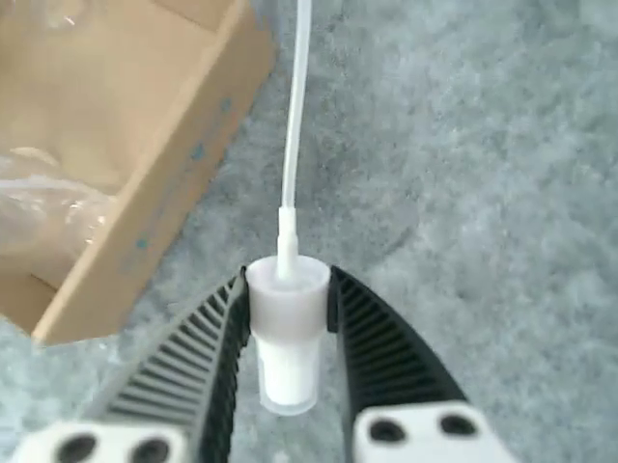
Looking at the surface at column 589, row 93 and the surface at column 29, row 91, the one further back is the surface at column 29, row 91.
Relative to the surface at column 206, row 369, the surface at column 323, row 186 is further back by 11.4 centimeters.
Looking through the camera, the surface at column 38, row 142 is about 23.2 centimeters away.
